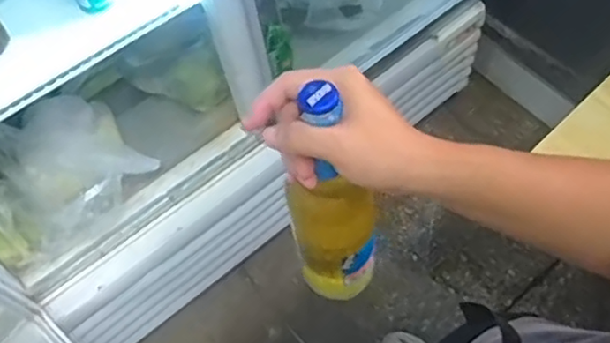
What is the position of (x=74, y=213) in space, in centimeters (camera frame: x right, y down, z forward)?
(-39.6, 7.3, 110.8)

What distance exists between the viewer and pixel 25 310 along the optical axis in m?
1.082

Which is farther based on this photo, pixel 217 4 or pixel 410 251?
pixel 410 251

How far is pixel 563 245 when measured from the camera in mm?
437

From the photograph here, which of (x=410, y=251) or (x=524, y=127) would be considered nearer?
(x=410, y=251)

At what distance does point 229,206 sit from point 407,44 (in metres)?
0.533

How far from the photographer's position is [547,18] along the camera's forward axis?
1.586 m

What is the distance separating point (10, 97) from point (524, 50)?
123.4 centimetres

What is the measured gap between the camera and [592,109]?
0.909m

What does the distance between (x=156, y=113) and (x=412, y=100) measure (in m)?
0.618

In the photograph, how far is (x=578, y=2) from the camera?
1.526 m

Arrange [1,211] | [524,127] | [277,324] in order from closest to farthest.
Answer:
1. [1,211]
2. [277,324]
3. [524,127]

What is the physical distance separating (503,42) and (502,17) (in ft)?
0.225

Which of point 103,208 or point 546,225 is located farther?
point 103,208

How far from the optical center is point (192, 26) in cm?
112.9

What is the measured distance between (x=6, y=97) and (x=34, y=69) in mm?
61

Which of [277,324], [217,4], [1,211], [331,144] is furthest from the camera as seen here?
[277,324]

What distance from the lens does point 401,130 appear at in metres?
0.422

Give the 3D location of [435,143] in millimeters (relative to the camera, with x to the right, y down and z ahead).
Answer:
(91, -20, 430)

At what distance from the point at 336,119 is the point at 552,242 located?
0.596ft

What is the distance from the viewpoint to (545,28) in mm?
1610

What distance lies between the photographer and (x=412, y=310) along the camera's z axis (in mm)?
1523

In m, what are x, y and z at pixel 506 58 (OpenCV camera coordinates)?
(0.546, -0.306, 1.665)
